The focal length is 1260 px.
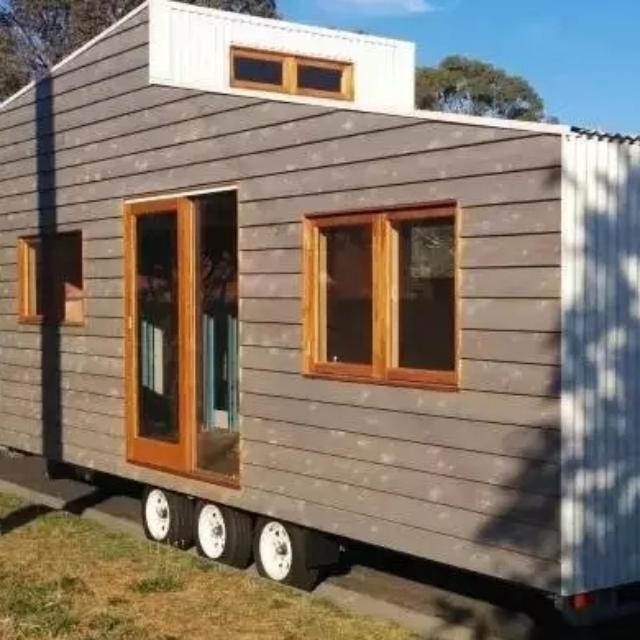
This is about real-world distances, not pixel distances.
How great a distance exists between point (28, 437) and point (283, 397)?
4.27 metres

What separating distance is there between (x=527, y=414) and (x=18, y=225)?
686 centimetres

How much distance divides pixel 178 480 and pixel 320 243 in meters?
2.41

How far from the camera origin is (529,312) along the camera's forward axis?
6253mm

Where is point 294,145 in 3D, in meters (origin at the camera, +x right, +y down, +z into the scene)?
(-0.16, -1.10, 7.98)

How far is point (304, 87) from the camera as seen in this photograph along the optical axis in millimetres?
10399

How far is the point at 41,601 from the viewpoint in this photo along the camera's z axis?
786cm

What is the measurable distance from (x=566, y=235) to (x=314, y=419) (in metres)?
2.44

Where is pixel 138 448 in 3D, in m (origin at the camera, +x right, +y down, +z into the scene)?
(-1.39, 0.99, 9.77)

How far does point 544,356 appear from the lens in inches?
243

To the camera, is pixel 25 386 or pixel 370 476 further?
pixel 25 386

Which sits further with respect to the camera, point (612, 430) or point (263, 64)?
point (263, 64)

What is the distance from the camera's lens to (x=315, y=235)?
7.89 metres

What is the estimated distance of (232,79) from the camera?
9.95 metres

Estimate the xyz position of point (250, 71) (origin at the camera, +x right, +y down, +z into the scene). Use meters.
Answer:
(-0.55, -1.98, 10.13)

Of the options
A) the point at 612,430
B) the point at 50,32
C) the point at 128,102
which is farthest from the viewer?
the point at 50,32

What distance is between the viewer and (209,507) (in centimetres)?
913

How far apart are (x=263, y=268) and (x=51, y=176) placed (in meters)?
3.45

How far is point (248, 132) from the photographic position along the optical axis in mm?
8428

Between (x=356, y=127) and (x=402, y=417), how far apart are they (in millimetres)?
1729

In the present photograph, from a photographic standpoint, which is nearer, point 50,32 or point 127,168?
point 127,168

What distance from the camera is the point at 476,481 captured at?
659 centimetres

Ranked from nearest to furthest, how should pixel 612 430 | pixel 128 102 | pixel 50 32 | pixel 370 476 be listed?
1. pixel 612 430
2. pixel 370 476
3. pixel 128 102
4. pixel 50 32
